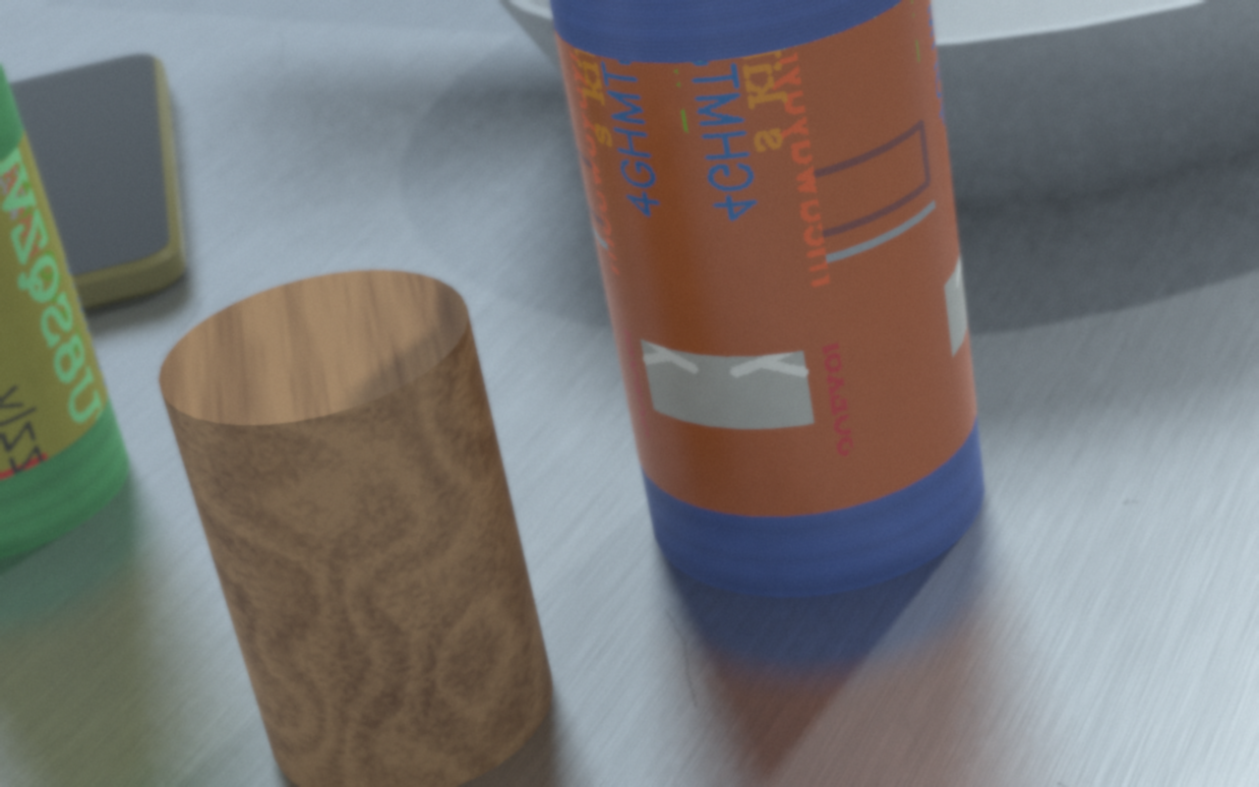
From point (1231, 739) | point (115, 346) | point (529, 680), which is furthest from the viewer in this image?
point (115, 346)

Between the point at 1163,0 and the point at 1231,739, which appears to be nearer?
the point at 1231,739

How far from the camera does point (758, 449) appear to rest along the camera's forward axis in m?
0.345

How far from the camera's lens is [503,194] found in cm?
51.2

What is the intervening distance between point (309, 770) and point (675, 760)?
2.08 inches

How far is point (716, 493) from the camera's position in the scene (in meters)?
0.353

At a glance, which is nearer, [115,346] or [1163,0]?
[115,346]

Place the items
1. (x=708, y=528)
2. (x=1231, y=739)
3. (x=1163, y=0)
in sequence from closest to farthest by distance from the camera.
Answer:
(x=1231, y=739) < (x=708, y=528) < (x=1163, y=0)

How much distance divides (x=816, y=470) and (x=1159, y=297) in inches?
4.15

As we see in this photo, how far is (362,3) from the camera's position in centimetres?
64.4

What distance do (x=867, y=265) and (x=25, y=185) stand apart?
0.153 meters

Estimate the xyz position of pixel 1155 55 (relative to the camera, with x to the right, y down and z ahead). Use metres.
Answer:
(0.098, -0.063, 0.431)

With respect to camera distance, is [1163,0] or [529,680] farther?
[1163,0]

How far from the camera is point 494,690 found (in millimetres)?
330

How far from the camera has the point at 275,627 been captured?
0.320 m

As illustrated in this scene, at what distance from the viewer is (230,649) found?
0.372 meters

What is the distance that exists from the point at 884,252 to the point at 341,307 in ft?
0.257

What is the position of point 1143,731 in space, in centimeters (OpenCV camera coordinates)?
(7.0, 4.6, 31.6)

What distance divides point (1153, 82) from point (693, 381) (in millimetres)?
141

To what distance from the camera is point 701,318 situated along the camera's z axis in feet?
1.105

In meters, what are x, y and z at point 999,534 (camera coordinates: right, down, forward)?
(0.058, 0.022, 0.363)

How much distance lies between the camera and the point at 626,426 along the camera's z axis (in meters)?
0.413

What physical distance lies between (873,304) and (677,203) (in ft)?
0.108
